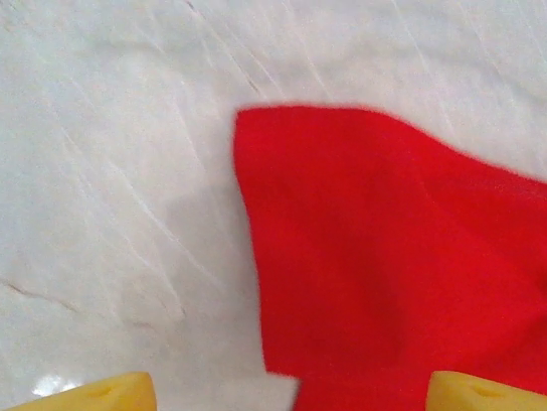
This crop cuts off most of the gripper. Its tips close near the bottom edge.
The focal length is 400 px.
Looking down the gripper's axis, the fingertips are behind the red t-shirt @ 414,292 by 46 millimetres.
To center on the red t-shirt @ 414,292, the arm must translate right.
